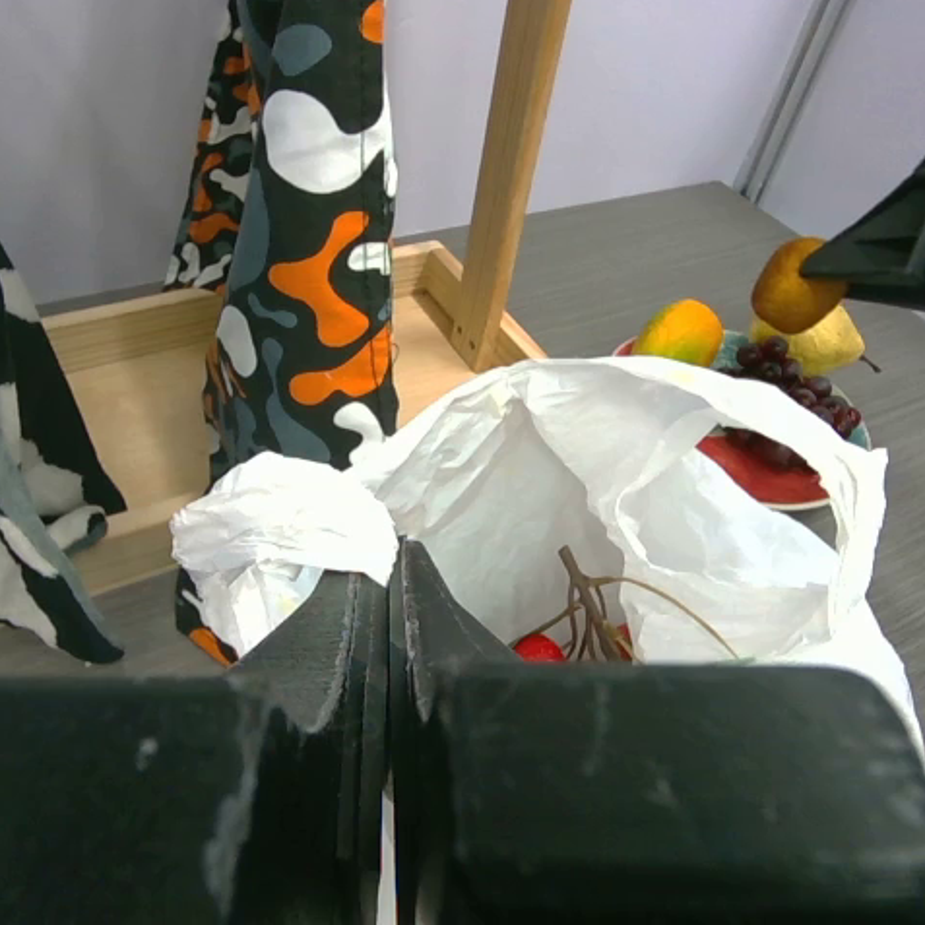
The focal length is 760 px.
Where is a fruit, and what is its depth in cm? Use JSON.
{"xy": [685, 332], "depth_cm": 61.0}
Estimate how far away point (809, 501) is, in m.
0.559
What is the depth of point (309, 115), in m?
0.230
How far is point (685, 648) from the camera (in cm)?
34.2
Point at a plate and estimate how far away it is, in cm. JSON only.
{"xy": [790, 489], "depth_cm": 57.2}
